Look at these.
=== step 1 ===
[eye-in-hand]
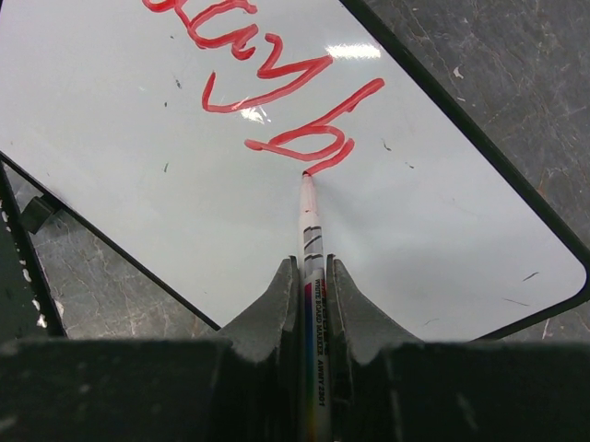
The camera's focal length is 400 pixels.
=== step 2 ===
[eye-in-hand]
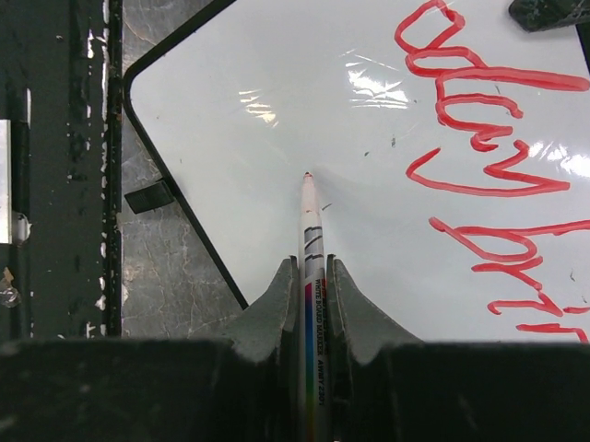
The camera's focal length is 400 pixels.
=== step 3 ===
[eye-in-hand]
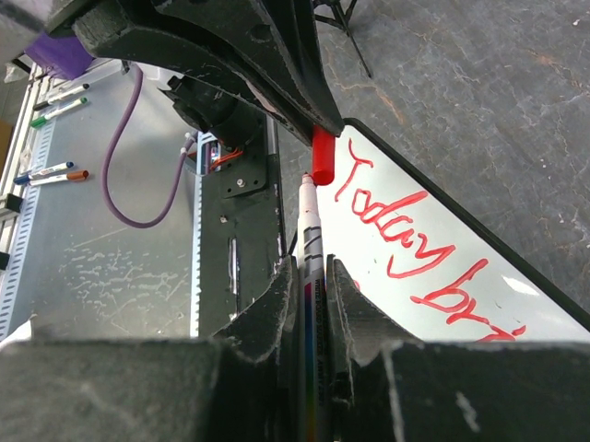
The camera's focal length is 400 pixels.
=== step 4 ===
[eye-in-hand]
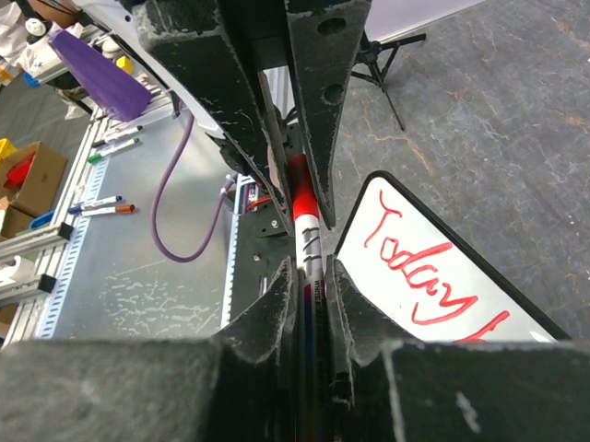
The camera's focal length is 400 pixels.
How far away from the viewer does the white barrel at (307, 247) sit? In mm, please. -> 154 millimetres
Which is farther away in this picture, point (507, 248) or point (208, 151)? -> Point (208, 151)
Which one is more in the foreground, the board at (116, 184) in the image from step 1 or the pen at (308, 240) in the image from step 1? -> The pen
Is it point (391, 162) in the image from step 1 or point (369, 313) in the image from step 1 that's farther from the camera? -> Point (391, 162) in the image from step 1
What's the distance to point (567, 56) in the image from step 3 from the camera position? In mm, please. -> 416 millimetres
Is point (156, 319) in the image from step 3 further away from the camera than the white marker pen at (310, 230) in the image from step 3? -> Yes
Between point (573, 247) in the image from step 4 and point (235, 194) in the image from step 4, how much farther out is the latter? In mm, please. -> 261 millimetres
